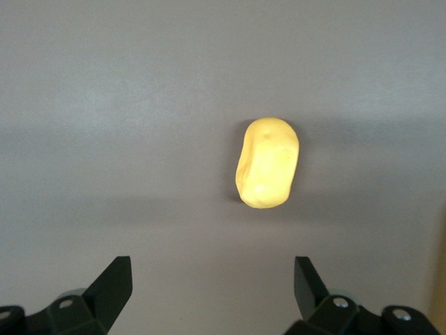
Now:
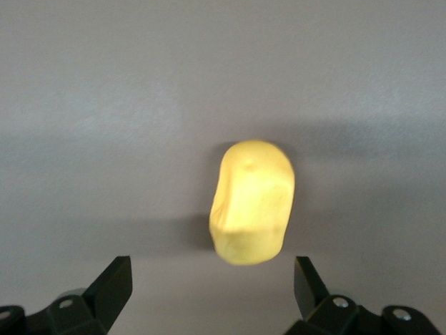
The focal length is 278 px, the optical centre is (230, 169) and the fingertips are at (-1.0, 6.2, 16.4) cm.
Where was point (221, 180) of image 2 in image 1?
[245, 146]
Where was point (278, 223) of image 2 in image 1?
[286, 176]
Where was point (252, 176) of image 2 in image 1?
[269, 142]
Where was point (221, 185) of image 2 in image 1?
[245, 149]
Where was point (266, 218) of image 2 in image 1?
[277, 172]
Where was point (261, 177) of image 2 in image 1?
[275, 143]
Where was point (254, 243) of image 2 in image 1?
[269, 191]
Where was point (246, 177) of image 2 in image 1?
[264, 142]
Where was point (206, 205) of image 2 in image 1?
[232, 166]
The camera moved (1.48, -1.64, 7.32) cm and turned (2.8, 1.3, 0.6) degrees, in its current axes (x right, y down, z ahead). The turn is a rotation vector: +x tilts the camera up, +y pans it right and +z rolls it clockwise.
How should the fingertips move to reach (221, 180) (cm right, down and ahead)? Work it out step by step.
Same point in image 1: (245, 146)
Lens distortion: small
Without the rotation = (245, 146) rotated by (-2.8, -1.3, -0.6) degrees = (238, 160)
Parallax in y = 160 - 180 = -20 px
Pixels from centre = 160 - 169 = -9 px
Depth = (focal length * move down - pixels from centre * move ahead) / parallax = (278 * (-1.64) - (-9) * 7.32) / (-20) = (-455.92 - (-65.88)) / (-20) = -390.04 / (-20) = 19.5 cm
Right of the camera = (x - centre x) * depth / focal length = (221 - 230) * 19.5 / 278 = -0.6 cm
Down from the camera = (y - centre y) * depth / focal length = (180 - 169) * 19.5 / 278 = 0.8 cm
From the fingertips = (right, down, depth) - fingertips = (-0.6, 0.8, 19.5) - (-1.0, 6.2, 16.4) = (0.4, -5.4, 3.1) cm
Between the fingers? no
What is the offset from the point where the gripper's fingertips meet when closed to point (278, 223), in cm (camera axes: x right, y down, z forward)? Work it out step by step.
Same point in image 1: (286, 176)
Lens distortion: small
Without the rotation = (286, 176) rotated by (-2.8, -1.3, -0.6) degrees = (280, 189)
Parallax in y = 189 - 223 = -34 px
Pixels from centre = 189 - 169 = 20 px
Depth = (focal length * move down - pixels from centre * move ahead) / parallax = (278 * (-1.64) - 20 * 7.32) / (-34) = (-455.92 - 146.4) / (-34) = -602.32 / (-34) = 17.7 cm
Right of the camera = (x - centre x) * depth / focal length = (278 - 230) * 17.7 / 278 = 3.1 cm
Down from the camera = (y - centre y) * depth / focal length = (223 - 169) * 17.7 / 278 = 3.4 cm
From the fingertips = (right, down, depth) - fingertips = (3.1, 3.4, 17.7) - (-1.0, 6.2, 16.4) = (4.1, -2.8, 1.3) cm
Between the fingers? no
